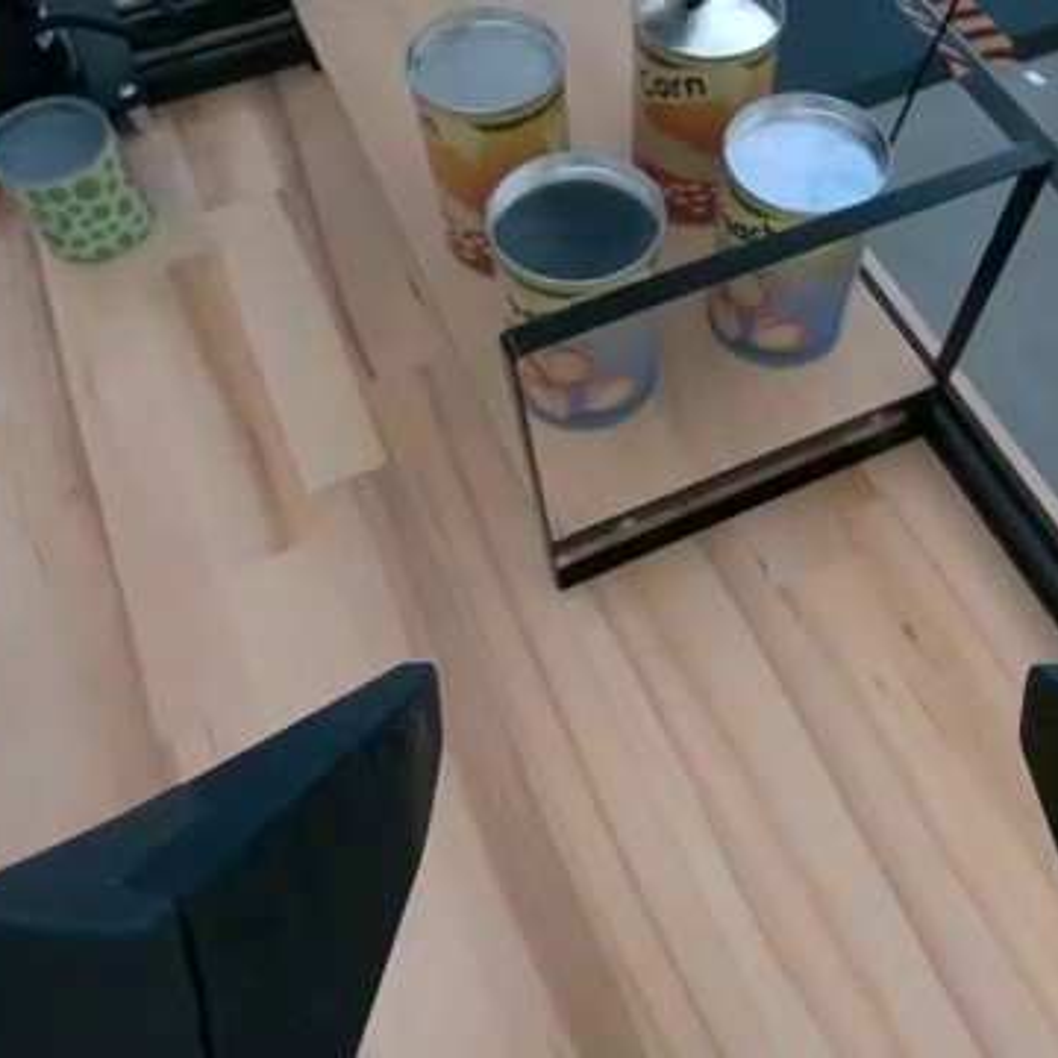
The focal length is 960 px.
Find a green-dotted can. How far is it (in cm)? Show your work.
Location: (54, 148)
Opposite edges: (24, 204), (118, 156)
Size in the image = √((118 - 24)² + (204 - 156)²) = 106 px
Physical size ≈ 5.3 cm
Distance = focal length × physical size / size in the image = 960 × 5.3 / 106 = 48.0 cm
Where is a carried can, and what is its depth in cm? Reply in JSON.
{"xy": [803, 145], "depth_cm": 38.5}
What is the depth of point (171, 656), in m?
0.43
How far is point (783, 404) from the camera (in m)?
0.44
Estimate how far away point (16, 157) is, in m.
0.49
